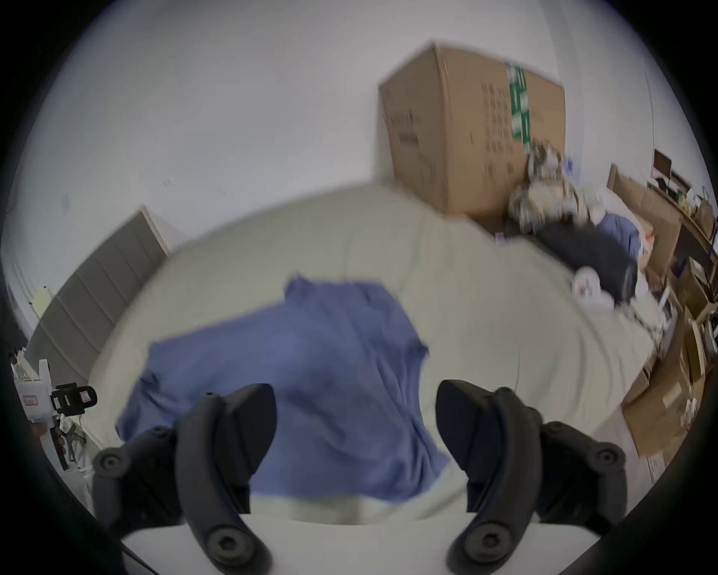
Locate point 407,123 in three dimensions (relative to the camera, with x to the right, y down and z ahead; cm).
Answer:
(17.8, -61.1, 62.4)

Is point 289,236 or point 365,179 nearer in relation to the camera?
point 289,236

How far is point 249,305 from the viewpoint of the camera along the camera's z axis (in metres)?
0.439

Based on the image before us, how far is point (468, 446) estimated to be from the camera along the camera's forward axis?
0.052m

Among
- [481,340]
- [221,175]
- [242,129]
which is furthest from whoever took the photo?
[221,175]

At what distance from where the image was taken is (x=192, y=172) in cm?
80.9

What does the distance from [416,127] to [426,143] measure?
3.58 inches

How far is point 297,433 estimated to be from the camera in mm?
228

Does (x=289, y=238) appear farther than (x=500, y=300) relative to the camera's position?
Yes

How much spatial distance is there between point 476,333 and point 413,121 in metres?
0.689

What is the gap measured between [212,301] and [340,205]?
1.894 feet

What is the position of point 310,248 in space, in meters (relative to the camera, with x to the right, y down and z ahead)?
(-0.134, -0.110, 0.572)

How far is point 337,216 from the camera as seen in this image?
0.712m

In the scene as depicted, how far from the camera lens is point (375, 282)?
0.410 metres

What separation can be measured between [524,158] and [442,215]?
352 millimetres

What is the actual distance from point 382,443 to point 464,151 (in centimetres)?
65.1

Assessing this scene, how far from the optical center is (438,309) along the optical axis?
345 mm

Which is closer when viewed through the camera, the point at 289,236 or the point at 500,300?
the point at 500,300

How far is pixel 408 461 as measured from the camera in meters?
0.183

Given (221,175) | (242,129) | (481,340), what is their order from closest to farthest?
(481,340) < (242,129) < (221,175)

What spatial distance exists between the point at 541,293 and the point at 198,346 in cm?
71.0

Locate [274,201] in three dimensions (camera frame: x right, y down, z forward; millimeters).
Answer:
(-456, -467, 1024)

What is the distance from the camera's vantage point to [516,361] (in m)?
0.244
